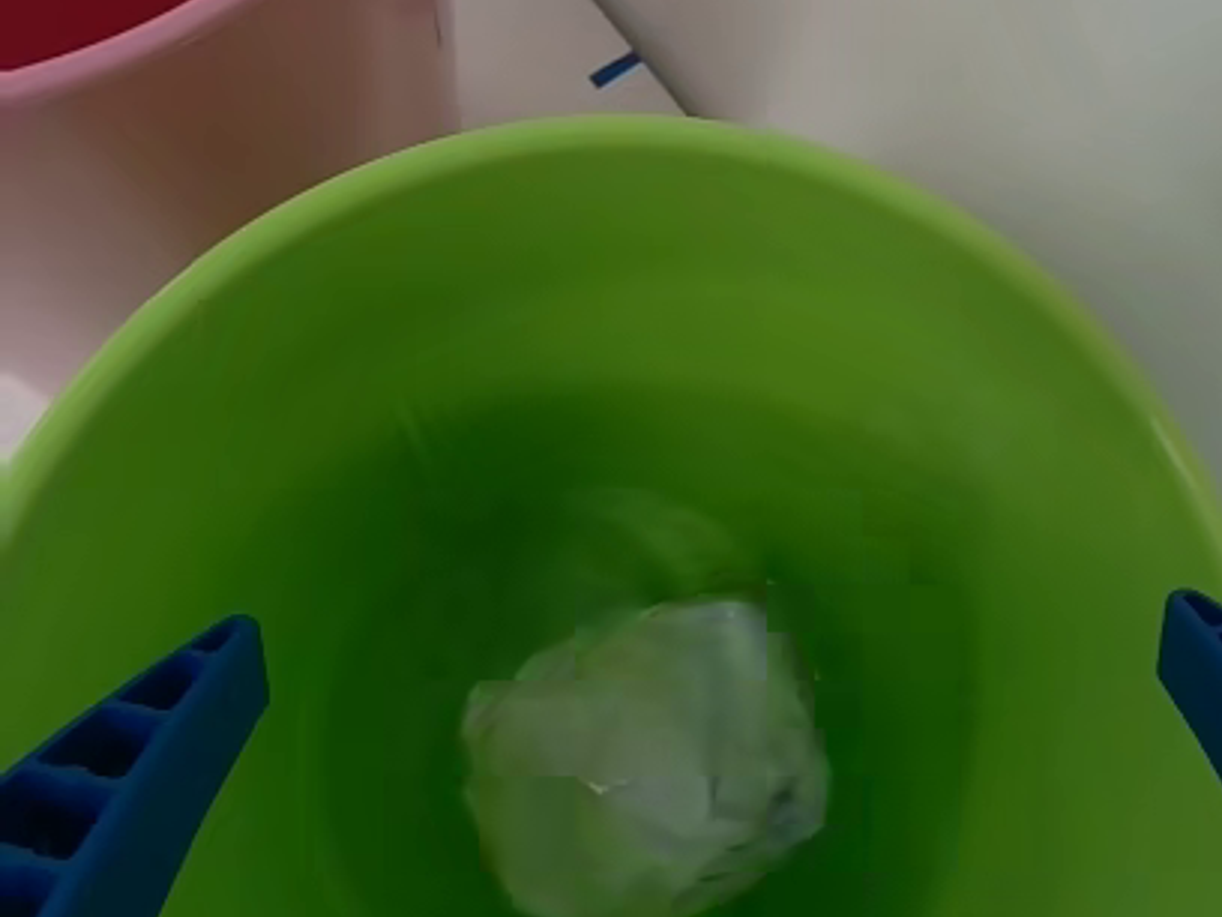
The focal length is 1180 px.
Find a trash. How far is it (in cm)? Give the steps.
Location: (642, 768)
Edges: (486, 851), (807, 691)
Size in the image = sqrt((807 - 486)^2 + (851 - 691)^2) = 359 px
Real size ≈ 7.6 cm
Distance from the camera = focal length * real size / size in the image = 1180 * 7.6 / 359 = 25.0 cm
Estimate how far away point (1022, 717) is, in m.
0.198
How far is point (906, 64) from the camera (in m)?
0.306
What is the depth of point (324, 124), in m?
0.197
